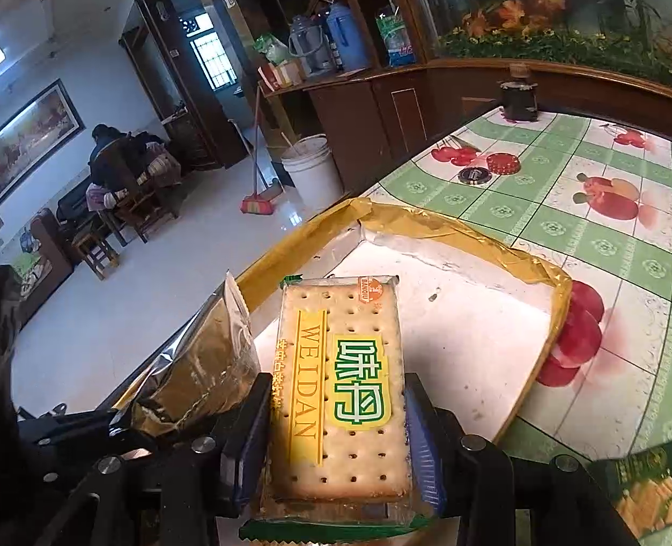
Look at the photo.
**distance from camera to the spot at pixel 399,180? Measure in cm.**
34.2

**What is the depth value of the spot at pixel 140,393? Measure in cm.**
11.9

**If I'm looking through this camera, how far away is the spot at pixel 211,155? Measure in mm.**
3512

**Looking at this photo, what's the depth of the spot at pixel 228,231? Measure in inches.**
87.7

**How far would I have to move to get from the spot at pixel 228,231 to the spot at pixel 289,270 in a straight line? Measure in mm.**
2122

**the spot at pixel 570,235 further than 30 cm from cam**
No

